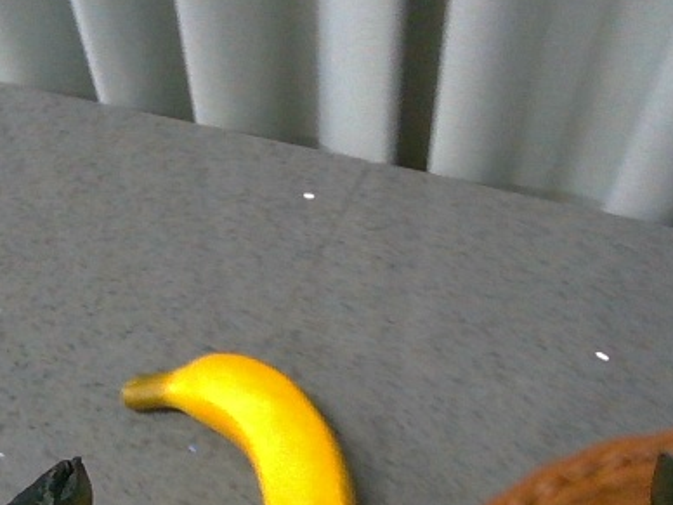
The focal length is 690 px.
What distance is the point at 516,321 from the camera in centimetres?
37.0

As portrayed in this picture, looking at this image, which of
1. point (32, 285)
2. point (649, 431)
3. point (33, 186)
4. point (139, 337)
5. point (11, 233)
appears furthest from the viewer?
point (33, 186)

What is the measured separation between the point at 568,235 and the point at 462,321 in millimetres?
98

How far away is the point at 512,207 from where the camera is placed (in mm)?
441

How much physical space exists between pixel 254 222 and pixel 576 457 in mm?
252

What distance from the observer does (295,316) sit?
376 mm

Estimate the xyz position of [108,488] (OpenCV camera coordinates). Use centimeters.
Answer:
(-10.4, 10.7, 30.1)

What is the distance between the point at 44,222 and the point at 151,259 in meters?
0.084

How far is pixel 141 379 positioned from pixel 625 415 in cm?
23.0

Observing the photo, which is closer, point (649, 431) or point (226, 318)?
point (649, 431)

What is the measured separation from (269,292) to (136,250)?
0.091 m

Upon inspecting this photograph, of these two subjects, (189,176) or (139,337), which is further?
(189,176)

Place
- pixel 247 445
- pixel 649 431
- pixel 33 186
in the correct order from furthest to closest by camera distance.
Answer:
pixel 33 186 > pixel 649 431 > pixel 247 445

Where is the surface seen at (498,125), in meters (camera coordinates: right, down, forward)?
(0.102, -0.079, 0.451)

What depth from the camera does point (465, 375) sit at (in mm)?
345

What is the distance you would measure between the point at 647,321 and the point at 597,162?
0.124 meters

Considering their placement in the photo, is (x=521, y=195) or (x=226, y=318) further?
(x=521, y=195)

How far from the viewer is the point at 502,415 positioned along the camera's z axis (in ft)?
1.071

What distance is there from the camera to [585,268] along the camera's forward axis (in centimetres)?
40.0

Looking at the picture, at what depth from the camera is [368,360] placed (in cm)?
35.4

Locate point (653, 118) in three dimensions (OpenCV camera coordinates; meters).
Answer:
(0.174, -0.073, 0.400)

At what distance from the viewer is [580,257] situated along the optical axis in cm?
40.6

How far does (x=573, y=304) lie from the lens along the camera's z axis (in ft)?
1.243
